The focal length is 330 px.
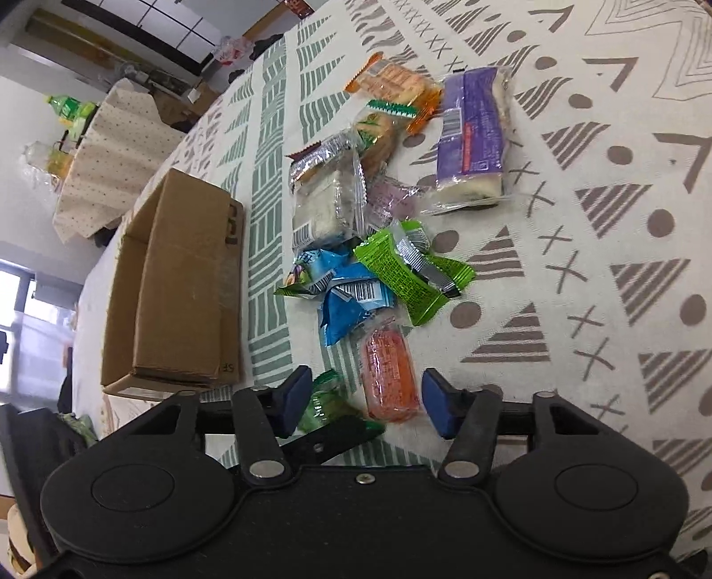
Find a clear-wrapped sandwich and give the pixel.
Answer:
(329, 200)

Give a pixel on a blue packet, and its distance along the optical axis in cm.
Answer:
(351, 303), 19.7 cm

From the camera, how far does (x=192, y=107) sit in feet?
5.522

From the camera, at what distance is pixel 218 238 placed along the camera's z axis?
0.285m

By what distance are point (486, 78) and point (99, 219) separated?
1.134 m

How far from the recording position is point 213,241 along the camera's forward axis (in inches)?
11.00

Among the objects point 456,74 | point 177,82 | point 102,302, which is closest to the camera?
point 456,74

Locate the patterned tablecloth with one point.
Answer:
(578, 267)

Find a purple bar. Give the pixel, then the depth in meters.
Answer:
(471, 133), 0.165 meters

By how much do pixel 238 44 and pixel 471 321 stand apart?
2.682 metres

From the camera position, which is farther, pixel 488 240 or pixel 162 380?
pixel 162 380

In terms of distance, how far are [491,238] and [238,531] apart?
174 mm

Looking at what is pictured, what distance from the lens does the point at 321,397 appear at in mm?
199

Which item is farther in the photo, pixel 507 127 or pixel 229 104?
pixel 229 104

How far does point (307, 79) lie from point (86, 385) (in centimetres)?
109.5

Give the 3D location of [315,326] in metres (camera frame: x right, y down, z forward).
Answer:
(-0.035, 0.024, 0.234)

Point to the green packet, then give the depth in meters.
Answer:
(329, 401), 0.197 meters

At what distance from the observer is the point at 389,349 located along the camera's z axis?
0.190 meters

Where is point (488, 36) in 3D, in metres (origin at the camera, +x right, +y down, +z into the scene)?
(0.104, -0.215, 0.202)

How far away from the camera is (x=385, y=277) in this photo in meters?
0.180

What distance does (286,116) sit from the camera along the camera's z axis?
13.67 inches

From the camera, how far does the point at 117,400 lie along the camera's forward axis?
49.9 centimetres
